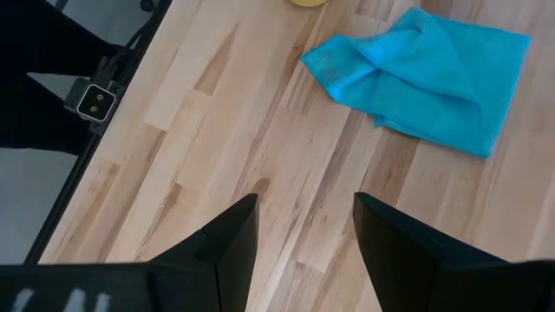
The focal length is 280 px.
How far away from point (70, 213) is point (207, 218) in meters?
0.210

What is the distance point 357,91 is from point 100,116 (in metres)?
0.350

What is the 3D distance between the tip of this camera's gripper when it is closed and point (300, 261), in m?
0.239

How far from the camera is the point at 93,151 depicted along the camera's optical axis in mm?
405

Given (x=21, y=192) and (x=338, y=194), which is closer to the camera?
(x=338, y=194)

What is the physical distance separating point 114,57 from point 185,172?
20.1 cm

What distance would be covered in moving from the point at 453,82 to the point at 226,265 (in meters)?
0.334

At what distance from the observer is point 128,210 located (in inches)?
14.90

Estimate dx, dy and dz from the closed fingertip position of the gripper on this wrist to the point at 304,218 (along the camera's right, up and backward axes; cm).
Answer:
(1.5, -5.5, -22.3)

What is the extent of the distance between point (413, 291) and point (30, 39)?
31.39 inches

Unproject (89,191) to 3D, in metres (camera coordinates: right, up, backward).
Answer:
(-0.274, -0.049, -0.395)

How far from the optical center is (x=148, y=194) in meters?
0.377

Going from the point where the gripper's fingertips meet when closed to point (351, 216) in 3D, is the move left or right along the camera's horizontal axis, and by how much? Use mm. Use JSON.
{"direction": "right", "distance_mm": 68}

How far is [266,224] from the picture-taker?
0.340m

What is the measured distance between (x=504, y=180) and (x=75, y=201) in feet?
1.789

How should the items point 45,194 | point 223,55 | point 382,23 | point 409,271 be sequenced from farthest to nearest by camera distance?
1. point 45,194
2. point 223,55
3. point 382,23
4. point 409,271

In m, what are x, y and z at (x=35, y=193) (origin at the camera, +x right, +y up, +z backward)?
(-1.157, -0.176, -1.301)

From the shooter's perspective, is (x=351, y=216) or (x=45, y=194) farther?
(x=45, y=194)

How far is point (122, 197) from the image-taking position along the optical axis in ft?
1.258

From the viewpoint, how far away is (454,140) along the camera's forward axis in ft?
1.009

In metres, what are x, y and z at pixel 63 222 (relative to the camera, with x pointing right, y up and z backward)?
(-0.312, -0.094, -0.395)

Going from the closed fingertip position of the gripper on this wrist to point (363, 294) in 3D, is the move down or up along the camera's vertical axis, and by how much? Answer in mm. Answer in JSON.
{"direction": "down", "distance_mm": 133}

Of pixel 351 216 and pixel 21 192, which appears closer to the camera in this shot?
pixel 351 216

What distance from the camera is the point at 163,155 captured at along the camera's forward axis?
0.383 m

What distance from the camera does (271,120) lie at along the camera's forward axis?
1.191 feet

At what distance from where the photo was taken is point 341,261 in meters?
0.317

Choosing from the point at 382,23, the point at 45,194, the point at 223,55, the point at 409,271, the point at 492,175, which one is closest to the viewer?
the point at 409,271
